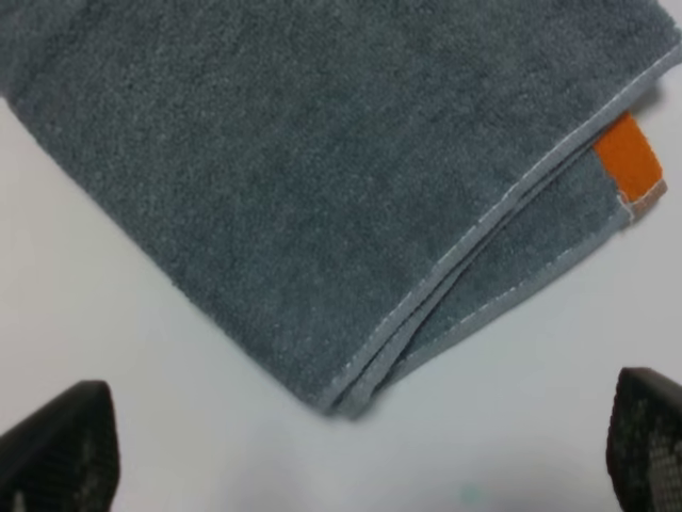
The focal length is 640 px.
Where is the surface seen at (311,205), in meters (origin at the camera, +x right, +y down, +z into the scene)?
(-0.010, -0.020, 0.232)

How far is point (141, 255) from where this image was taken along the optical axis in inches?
9.41

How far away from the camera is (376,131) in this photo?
0.228m

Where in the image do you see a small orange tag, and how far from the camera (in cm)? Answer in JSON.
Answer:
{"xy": [629, 160], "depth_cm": 23.5}

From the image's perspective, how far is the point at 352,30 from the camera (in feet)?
0.733

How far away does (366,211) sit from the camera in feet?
0.761

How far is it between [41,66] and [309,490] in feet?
0.595

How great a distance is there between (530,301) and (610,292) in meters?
0.030

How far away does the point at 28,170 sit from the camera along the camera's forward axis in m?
0.233

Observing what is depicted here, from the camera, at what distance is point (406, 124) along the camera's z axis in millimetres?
228

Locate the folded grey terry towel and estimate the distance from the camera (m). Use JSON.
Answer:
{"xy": [321, 181], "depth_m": 0.230}

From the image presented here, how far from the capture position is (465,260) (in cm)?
23.8

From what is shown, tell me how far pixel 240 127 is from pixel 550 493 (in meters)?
0.183

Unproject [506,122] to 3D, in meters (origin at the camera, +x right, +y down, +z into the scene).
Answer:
(0.059, -0.049, 0.228)

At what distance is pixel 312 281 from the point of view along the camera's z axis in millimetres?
236

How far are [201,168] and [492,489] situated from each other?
165 mm
